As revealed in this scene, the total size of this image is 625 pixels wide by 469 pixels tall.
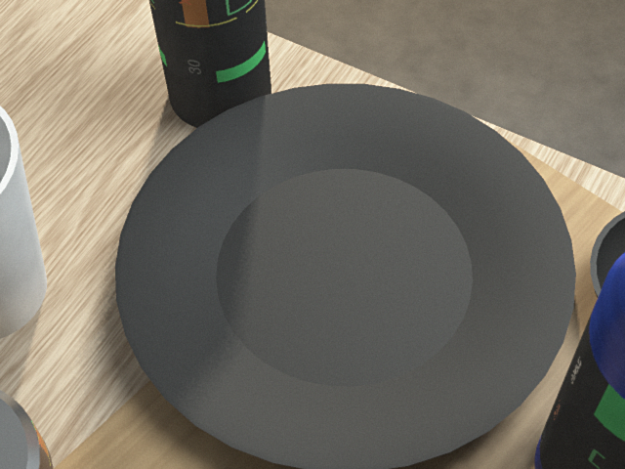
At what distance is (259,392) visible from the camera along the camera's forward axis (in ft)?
1.550

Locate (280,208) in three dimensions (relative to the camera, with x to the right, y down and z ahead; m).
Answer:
(-0.017, -0.014, 0.538)

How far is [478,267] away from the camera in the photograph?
1.686 ft

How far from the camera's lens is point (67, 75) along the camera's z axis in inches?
23.80

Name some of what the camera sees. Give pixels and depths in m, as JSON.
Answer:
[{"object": "plate", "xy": [345, 277], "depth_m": 0.513}]

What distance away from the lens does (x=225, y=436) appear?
17.73 inches

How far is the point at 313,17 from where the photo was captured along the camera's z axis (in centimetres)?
183.7

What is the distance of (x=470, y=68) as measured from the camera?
1758 millimetres

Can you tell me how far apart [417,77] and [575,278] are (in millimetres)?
1291

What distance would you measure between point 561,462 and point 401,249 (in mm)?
147

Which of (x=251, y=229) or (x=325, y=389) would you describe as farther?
(x=251, y=229)

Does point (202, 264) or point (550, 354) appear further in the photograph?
point (202, 264)

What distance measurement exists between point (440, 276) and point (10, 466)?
223 millimetres

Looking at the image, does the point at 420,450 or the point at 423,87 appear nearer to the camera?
the point at 420,450

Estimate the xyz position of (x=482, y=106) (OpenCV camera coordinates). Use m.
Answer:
(0.286, -0.214, 1.709)

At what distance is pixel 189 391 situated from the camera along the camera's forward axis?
46.6 cm

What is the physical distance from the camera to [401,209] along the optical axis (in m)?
0.536

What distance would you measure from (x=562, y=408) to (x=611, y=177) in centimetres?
19.3
